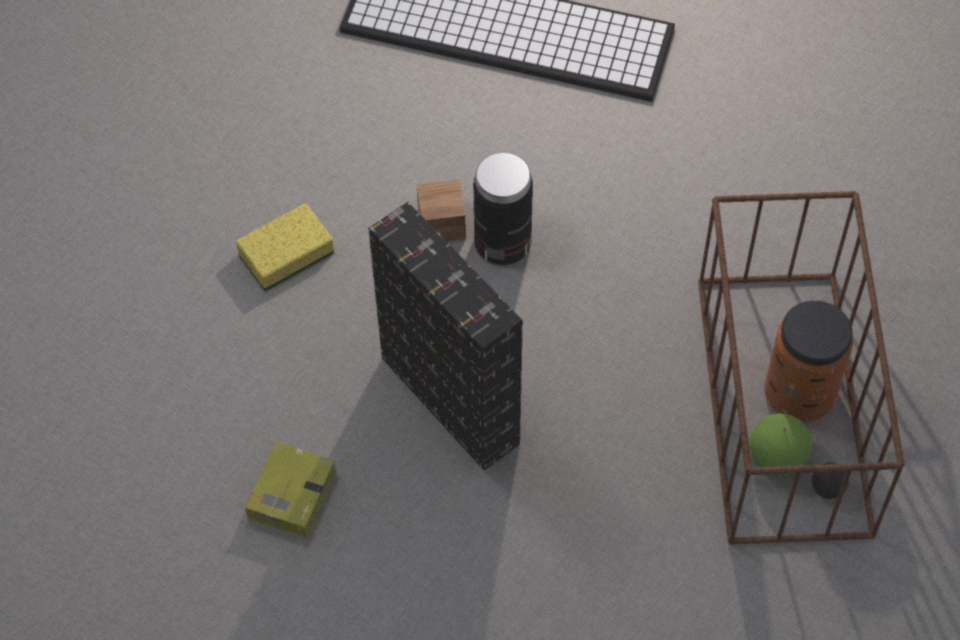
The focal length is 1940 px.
what is distance of the surface at (130,84) to the camera
Give it in metres. Roughly is fine. Use a full sentence.
=> The surface at (130,84) appears at a camera distance of 2.6 m.
What's the range from the camera to the box located at (290,489) (metres)? Roughly is fine. Use a full sentence.
=> The box located at (290,489) has a depth from the camera of 2.2 m.
How far is the block located at (443,208) from where the picture was taken (metres)? Roughly is fine. Use a full sentence.
=> The range from the camera to the block located at (443,208) is 2.4 m.
I'd like the distance from the camera to the keyboard located at (526,38). Give it in metres. Roughly is fine. Use a full sentence.
=> In camera coordinates, the keyboard located at (526,38) has a depth of 2.6 m.
